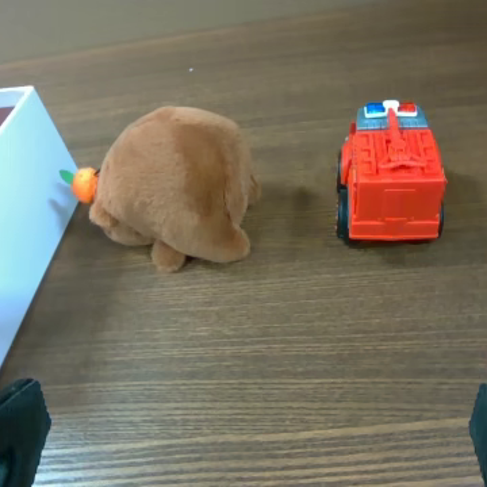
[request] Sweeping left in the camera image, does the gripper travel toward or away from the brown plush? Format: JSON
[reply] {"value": "toward"}
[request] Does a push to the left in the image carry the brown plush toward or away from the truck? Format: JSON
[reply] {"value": "away from"}
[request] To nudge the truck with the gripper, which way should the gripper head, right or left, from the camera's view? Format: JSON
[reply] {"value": "right"}
